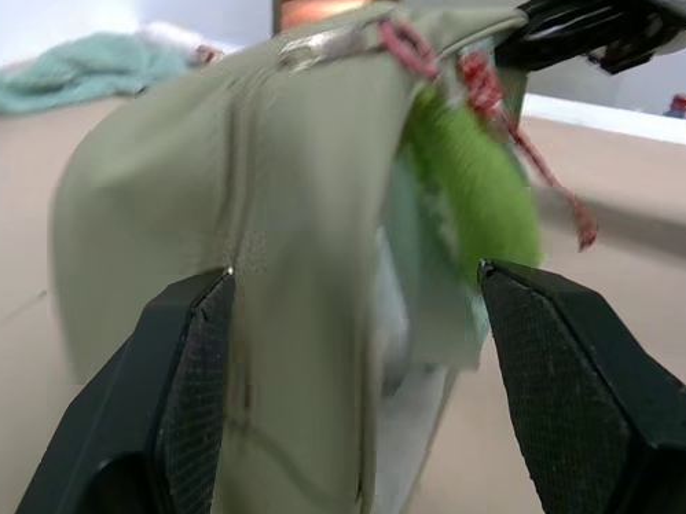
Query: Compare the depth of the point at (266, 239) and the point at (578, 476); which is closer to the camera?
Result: the point at (578, 476)
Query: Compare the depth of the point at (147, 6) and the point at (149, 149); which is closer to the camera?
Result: the point at (149, 149)
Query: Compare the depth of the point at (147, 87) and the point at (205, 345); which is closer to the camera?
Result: the point at (205, 345)
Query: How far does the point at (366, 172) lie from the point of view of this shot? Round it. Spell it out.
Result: eleven centimetres
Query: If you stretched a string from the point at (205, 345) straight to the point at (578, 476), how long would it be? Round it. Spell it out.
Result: five centimetres
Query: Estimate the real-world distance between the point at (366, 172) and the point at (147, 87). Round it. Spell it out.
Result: fifty-four centimetres
